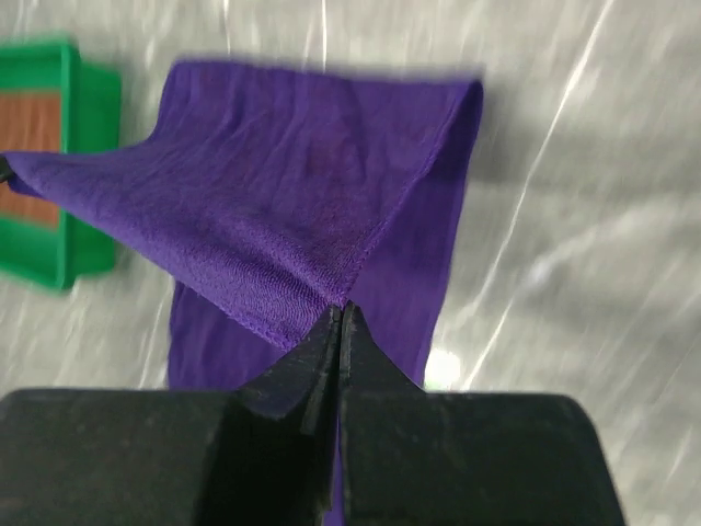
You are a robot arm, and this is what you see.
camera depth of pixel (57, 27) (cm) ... 49.2
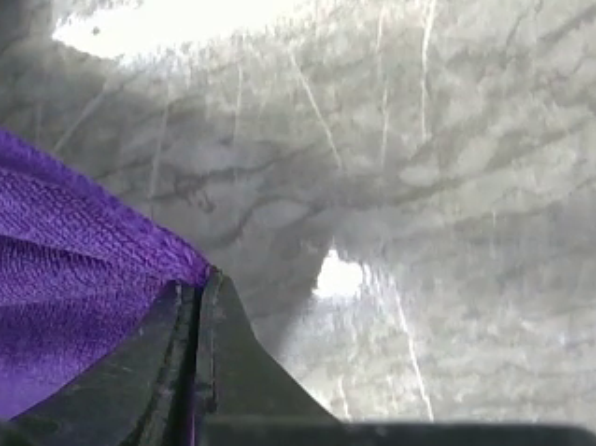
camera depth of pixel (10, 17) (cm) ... 21.3
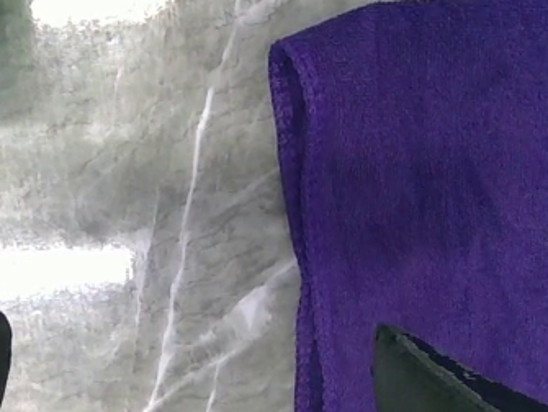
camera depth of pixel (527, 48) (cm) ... 20.5
